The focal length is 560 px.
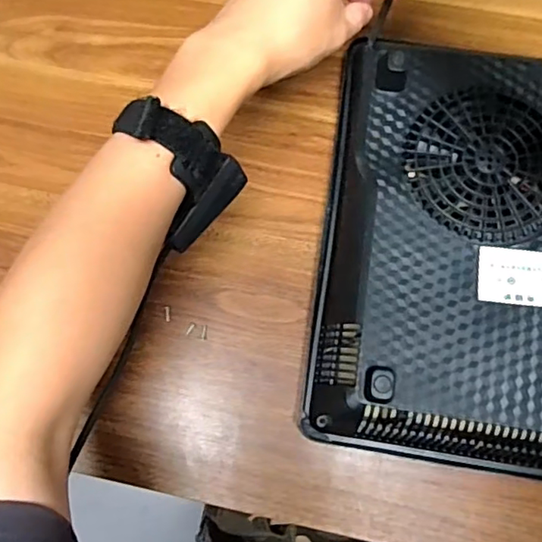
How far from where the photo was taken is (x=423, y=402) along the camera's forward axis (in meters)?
0.399

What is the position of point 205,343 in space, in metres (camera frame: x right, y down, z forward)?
(-0.055, 0.060, 0.454)

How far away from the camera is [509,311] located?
16.45 inches

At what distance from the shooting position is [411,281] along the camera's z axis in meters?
0.419

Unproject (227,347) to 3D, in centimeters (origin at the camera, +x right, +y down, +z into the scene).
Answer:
(-3.7, 6.3, 45.4)

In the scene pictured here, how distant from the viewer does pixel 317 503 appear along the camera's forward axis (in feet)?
1.413

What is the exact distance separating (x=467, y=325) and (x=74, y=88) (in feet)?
1.270

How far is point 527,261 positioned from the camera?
0.425m

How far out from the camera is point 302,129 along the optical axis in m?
0.497

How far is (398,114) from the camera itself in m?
0.463

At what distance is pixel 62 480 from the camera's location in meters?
0.265

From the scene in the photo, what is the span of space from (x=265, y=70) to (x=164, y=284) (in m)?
0.201

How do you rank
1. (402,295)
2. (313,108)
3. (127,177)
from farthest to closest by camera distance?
(313,108) → (402,295) → (127,177)

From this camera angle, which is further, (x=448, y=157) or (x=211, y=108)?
(x=448, y=157)

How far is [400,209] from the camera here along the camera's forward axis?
0.430 metres

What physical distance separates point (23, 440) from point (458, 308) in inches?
12.06

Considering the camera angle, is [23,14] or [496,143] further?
[23,14]

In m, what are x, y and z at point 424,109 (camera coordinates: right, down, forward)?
(0.119, -0.126, 0.457)

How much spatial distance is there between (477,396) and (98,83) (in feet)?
1.333

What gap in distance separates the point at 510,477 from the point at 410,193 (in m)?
0.231

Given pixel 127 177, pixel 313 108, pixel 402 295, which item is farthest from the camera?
pixel 313 108

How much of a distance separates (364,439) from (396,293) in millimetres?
114

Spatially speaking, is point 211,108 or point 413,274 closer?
point 211,108
